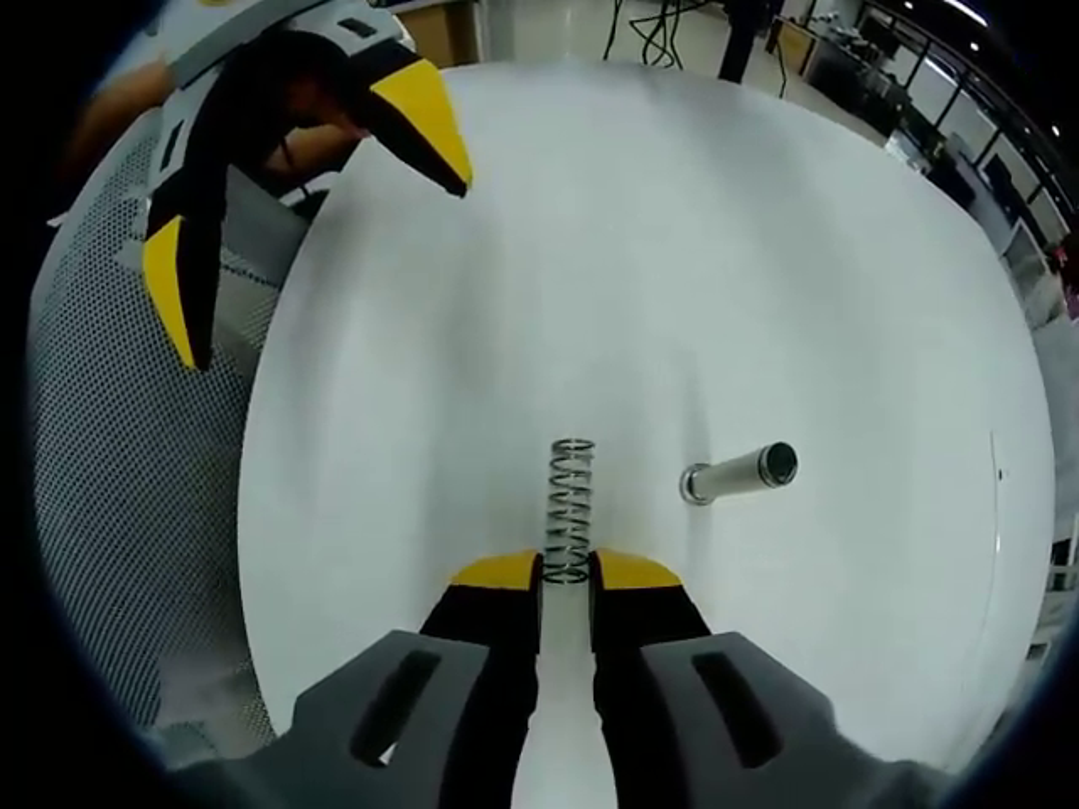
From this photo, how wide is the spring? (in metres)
0.015 meters
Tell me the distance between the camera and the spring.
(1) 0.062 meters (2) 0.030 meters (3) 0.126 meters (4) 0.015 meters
(3) 0.126 meters
